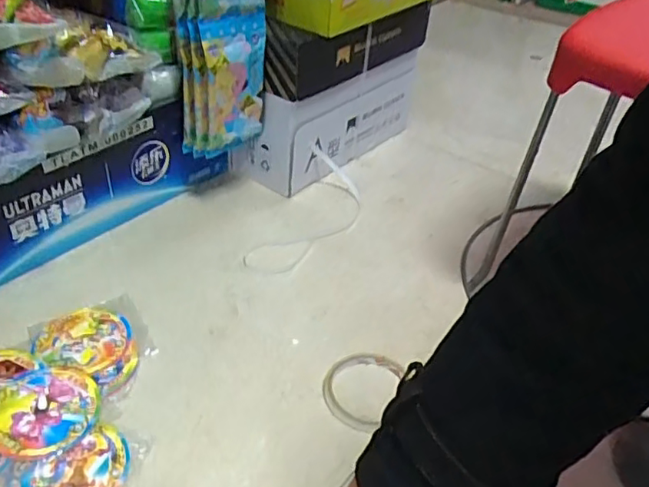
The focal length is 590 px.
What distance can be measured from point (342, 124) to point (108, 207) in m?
0.353

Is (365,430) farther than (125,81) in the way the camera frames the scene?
No

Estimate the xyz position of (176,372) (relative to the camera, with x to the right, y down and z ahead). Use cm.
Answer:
(-14.8, 12.9, 58.4)

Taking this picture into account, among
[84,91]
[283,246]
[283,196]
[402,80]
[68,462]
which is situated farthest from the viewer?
[402,80]

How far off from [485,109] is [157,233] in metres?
0.763

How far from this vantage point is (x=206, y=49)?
2.156 feet

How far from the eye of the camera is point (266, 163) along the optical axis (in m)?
0.838

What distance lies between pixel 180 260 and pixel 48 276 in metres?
0.153

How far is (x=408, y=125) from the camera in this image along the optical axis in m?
1.024

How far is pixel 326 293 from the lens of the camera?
0.693m

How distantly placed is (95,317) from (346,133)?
1.501 feet

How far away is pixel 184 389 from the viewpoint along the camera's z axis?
0.569 metres

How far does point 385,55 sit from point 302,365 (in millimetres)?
487

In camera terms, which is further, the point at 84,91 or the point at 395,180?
the point at 395,180

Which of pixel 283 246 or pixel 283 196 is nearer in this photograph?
pixel 283 246

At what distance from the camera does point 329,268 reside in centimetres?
73.3

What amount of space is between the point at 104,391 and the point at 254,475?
0.552 ft

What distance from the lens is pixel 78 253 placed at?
713 mm

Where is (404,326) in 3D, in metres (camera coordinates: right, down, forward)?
(0.086, 0.090, 0.645)

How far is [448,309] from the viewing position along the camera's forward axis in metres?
0.662

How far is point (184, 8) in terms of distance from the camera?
65.0 cm

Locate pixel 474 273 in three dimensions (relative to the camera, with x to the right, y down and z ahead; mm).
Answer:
(178, 35, 713)

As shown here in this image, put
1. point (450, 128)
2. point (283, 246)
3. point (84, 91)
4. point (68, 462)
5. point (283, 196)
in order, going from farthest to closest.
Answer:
point (450, 128), point (283, 196), point (283, 246), point (84, 91), point (68, 462)
